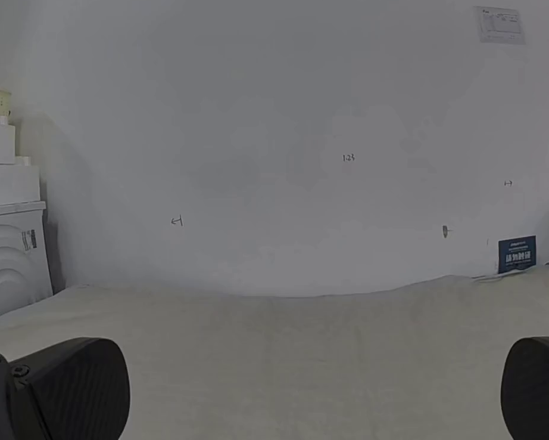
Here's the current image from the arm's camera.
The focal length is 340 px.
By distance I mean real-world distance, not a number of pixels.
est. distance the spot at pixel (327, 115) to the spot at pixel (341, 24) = 0.355 metres
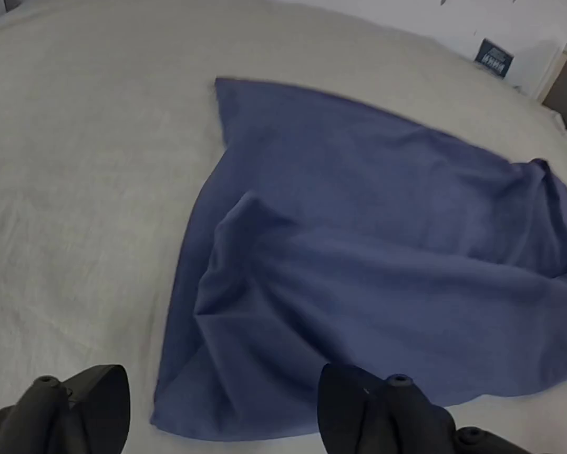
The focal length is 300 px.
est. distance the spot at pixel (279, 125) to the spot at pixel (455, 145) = 0.258 metres
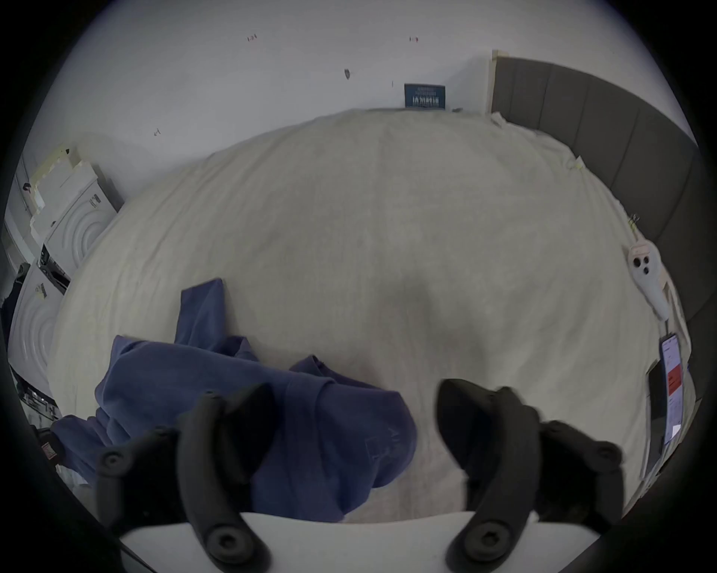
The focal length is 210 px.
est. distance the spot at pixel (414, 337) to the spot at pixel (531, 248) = 0.163 metres
